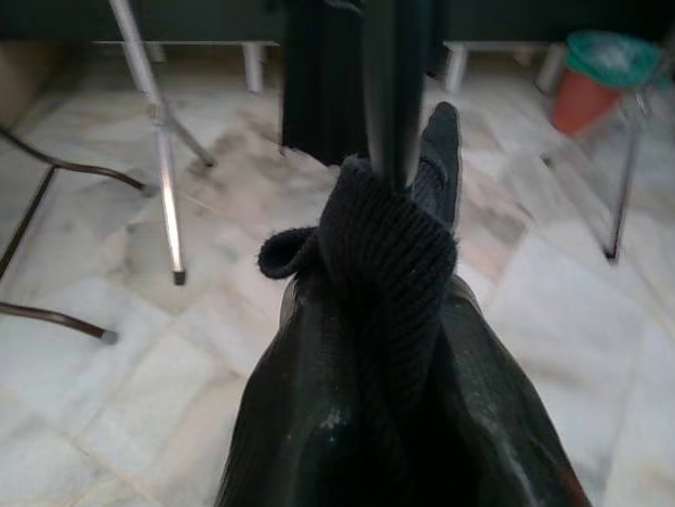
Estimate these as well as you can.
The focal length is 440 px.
does the camera sit more than 0.6 m from the spot at pixel column 543, row 194
Write 1 for yes and 0 for no. -> 1
From where this photo was taken, how far away is the spot at pixel column 193, row 246? Tell me briefly. -> It's roughly 1.033 m from the lens.
Does the spot at pixel column 555, row 171 lie beyond 0.6 m of the camera? Write 1 for yes and 0 for no. -> 1
Tell me how far into the scene the spot at pixel column 128, row 249 sits, measured from the camera. Tell me briefly. -> I'd say 1.017 m.
Which one's nearer, the spot at pixel column 213, row 257 or the spot at pixel column 594, row 425? Tell me briefly. -> That's the spot at pixel column 594, row 425.
I want to know how far the spot at pixel column 193, row 246 is from the spot at pixel column 543, row 194. Tell me briefly. -> Roughly 0.960 m.
Say the depth of the spot at pixel column 184, row 257. Tell me briefly. -> Maybe 1.011 m.
how far apart the spot at pixel column 594, row 425 and the spot at pixel column 213, row 257
Tell me briefly. -> Best guess: 0.858 m.
